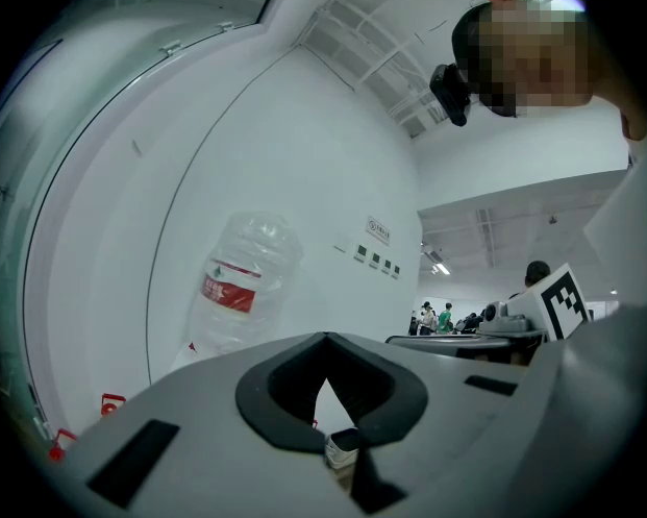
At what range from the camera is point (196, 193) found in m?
0.47

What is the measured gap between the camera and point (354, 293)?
2.803ft

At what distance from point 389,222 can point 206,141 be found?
117.5cm

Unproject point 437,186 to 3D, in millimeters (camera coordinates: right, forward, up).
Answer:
(1001, 1135, 643)

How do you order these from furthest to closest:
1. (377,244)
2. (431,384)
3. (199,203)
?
1. (377,244)
2. (199,203)
3. (431,384)

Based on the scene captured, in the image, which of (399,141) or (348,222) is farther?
(399,141)

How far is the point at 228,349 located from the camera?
1.061 ft

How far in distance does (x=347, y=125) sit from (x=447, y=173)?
0.94 metres

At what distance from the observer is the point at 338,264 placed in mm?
805

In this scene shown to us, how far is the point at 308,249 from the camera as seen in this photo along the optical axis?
2.369 feet

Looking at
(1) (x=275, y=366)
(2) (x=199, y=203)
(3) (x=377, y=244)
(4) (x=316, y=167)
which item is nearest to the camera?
(1) (x=275, y=366)

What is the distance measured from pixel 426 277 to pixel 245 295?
5.53m

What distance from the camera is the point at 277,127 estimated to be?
0.66 metres

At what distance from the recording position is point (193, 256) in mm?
462

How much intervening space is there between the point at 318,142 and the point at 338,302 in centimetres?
91.8

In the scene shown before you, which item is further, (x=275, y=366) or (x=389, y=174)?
(x=389, y=174)

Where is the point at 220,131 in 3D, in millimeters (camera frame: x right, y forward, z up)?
(-458, 507, 564)

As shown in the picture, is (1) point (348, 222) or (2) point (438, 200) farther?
(2) point (438, 200)

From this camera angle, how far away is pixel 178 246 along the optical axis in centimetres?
43.4

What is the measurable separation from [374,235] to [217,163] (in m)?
0.93

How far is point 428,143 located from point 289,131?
59.68 inches

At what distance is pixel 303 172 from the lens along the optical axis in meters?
0.73

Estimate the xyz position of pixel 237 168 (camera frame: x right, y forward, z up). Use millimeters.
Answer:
(-362, 557, 380)
